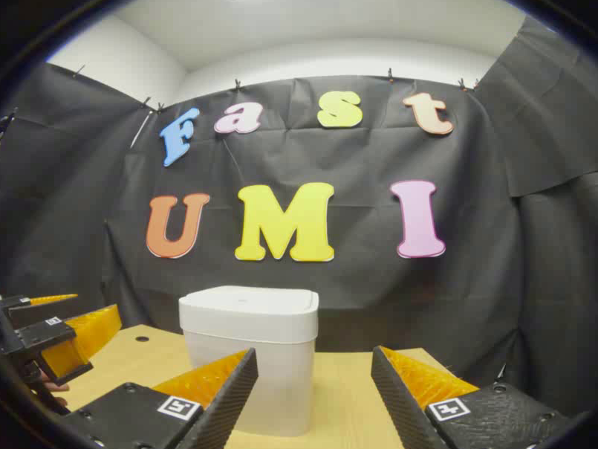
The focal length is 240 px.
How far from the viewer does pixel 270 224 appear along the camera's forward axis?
2.678ft

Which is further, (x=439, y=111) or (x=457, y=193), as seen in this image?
(x=439, y=111)

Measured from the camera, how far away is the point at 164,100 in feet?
4.05

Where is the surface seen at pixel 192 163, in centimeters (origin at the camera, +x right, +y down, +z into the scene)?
(-47.7, -31.9, 96.1)

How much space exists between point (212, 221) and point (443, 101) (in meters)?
1.14

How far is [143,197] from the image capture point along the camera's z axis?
0.94 metres

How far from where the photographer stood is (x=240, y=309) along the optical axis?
274 mm

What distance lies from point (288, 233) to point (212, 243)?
0.969 feet

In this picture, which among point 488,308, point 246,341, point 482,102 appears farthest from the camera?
point 482,102

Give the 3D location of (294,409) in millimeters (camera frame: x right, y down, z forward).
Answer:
(-15, 317, 256)

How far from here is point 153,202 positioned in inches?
36.87

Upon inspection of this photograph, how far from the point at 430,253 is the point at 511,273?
354mm

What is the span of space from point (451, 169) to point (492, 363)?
34.11 inches

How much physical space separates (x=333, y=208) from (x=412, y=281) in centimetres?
37.9

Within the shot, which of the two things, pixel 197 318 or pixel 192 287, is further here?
pixel 192 287

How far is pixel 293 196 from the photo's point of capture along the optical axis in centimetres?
82.6

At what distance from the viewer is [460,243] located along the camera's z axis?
65.9 centimetres

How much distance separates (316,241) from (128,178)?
103.3 centimetres

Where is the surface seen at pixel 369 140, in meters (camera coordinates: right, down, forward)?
(0.265, -0.378, 0.842)

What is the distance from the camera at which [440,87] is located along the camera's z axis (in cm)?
80.1

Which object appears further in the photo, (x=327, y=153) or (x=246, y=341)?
(x=327, y=153)

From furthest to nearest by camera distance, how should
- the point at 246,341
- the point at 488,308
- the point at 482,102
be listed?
1. the point at 482,102
2. the point at 488,308
3. the point at 246,341

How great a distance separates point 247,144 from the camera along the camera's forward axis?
0.93m
